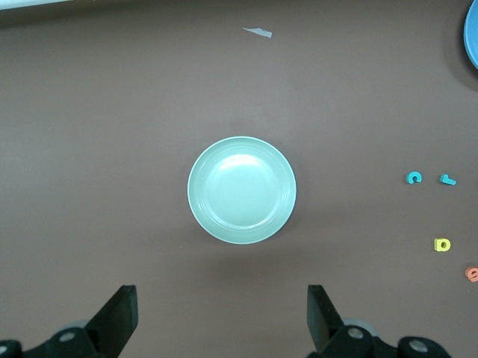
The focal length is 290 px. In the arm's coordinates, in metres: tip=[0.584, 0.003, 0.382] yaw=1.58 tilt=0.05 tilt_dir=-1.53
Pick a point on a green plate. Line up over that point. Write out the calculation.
Green plate: pixel (241, 184)
Spot straight below the gripper: (246, 197)
Gap right in the picture: about -0.008 m
Gap up in the picture: about 0.023 m
Picture right, in the arm's axes = (cos(yaw), sin(yaw)) = (cos(1.58), sin(1.58)) = (-0.009, 1.000)
Picture up, in the arm's axes = (-sin(yaw), cos(yaw)) = (-1.000, -0.009)
Move = gap right * picture right + gap up * picture up = -0.008 * (-0.009, 1.000) + 0.023 * (-1.000, -0.009) = (-0.023, -0.008) m
Goal = tip + move = (0.584, 0.003) + (-0.023, -0.008) = (0.561, -0.005) m
Length of the move = sqrt((-0.023)^2 + (-0.008)^2) = 0.024 m
Lined up before the move (within 0.02 m)? 0.024 >= 0.02, so no
